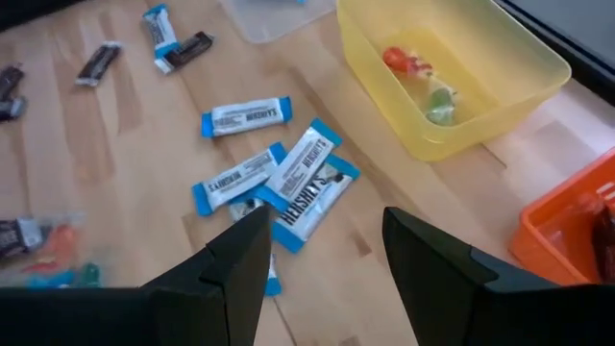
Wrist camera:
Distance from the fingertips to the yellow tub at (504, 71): twenty-eight centimetres.
